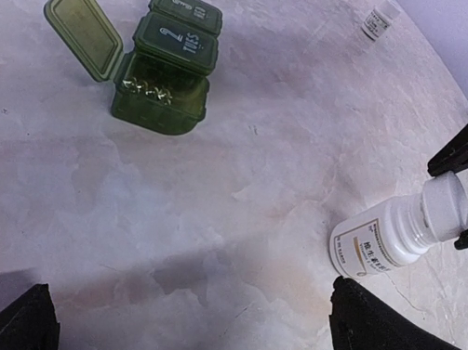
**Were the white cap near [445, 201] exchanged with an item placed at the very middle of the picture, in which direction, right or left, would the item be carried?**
Right

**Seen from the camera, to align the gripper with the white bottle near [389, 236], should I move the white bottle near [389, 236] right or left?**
Left

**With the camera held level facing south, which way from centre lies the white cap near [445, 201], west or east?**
West

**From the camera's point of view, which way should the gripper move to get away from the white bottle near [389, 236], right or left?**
Left

